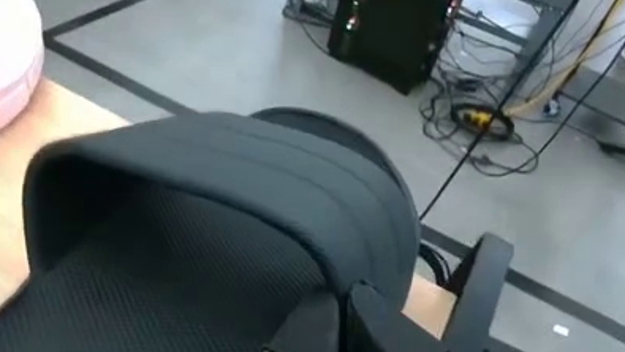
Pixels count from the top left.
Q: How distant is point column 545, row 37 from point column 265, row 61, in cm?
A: Roughly 124.1 centimeters.
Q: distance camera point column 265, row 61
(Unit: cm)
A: Roughly 227.9 centimeters.
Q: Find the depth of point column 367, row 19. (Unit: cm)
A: Roughly 230.0 centimeters.
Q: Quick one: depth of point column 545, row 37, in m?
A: Roughly 2.349 meters.
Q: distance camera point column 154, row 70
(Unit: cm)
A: Roughly 204.3 centimeters.
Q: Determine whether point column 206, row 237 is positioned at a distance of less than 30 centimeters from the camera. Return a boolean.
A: True
